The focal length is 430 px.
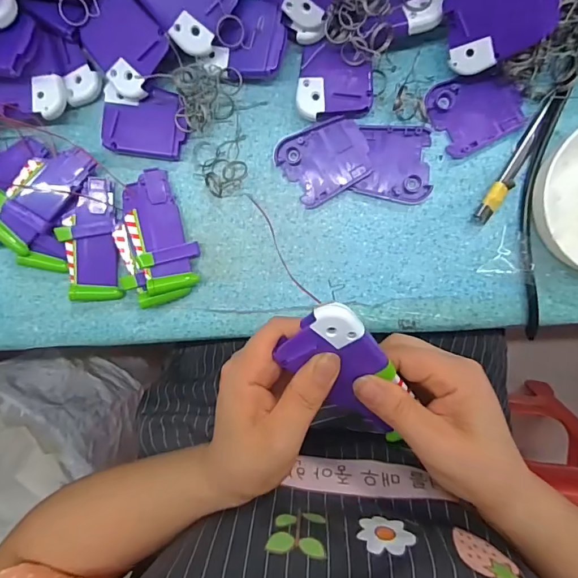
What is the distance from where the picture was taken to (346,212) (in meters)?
0.319

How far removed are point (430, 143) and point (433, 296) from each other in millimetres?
111

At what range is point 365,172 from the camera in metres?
0.312

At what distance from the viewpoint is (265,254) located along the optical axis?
1.068 feet

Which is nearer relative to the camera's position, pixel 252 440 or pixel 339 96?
pixel 252 440

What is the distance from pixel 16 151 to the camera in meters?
0.313

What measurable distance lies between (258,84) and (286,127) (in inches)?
1.45

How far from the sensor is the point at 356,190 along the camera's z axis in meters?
0.316

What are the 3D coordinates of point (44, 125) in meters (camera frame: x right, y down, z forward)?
(-0.179, -0.120, 0.314)

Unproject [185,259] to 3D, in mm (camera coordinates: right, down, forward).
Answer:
(-78, -22, 321)

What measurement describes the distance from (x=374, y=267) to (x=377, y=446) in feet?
0.475

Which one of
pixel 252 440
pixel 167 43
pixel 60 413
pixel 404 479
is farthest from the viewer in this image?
pixel 60 413

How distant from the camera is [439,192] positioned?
1.021 feet

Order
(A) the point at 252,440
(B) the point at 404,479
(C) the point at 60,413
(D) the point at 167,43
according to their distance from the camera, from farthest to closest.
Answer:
(C) the point at 60,413
(B) the point at 404,479
(D) the point at 167,43
(A) the point at 252,440

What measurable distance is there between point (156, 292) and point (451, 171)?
231 millimetres

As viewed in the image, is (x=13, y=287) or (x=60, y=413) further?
(x=60, y=413)

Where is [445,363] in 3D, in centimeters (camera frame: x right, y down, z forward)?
(9.4, 4.5, 25.8)

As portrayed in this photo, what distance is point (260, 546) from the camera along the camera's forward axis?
0.258 meters

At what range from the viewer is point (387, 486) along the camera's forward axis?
31.6 cm

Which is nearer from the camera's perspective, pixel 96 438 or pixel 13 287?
pixel 13 287

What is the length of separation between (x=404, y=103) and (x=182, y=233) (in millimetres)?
187

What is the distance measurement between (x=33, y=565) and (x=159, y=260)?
23.1 centimetres

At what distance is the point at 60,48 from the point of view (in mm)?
306
